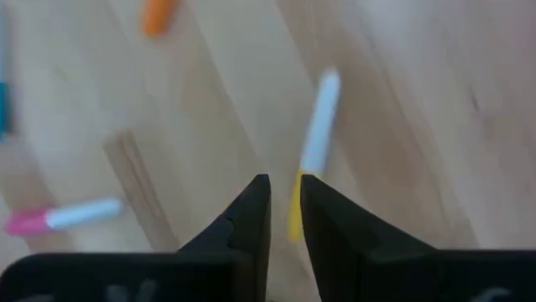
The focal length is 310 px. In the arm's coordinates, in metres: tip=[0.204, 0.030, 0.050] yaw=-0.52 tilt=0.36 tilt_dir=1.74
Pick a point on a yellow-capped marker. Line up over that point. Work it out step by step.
Yellow-capped marker: pixel (314, 147)
Going straight down, the gripper lands at: (299, 156)
Offset right in the picture ≈ 0.008 m
Offset up in the picture ≈ 0.004 m
Picture right, in the arm's axes = (cos(yaw), sin(yaw)) = (cos(-0.52), sin(-0.52)) = (0.868, -0.497)
Picture up, in the arm's axes = (-sin(yaw), cos(yaw)) = (0.497, 0.868)
Move = offset right × picture right + offset up × picture up = 0.008 × (0.868, -0.497) + 0.004 × (0.497, 0.868) = (0.009, -0.001) m
Target = tip + move = (0.204, 0.030) + (0.009, -0.001) = (0.213, 0.029) m
Distance to move = √(0.009² + (-0.001)²) = 0.009 m
Lined up before moving (within 0.02 m)? 0.009 < 0.02, so yes
